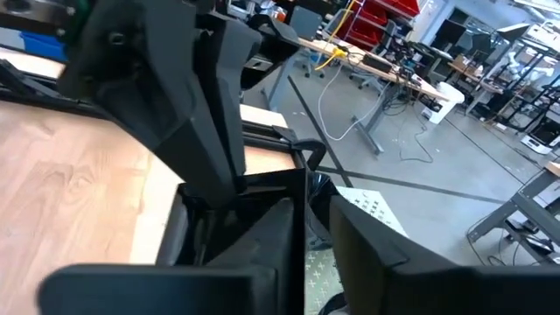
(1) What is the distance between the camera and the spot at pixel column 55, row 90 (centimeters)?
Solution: 49.5
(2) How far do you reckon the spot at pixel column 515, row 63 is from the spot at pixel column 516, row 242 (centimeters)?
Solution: 432.3
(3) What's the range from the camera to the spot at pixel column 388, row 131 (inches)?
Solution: 141.7
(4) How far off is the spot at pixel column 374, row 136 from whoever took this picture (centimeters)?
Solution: 328.9
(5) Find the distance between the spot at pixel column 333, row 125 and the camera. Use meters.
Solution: 3.094
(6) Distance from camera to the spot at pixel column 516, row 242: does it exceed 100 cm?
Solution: yes
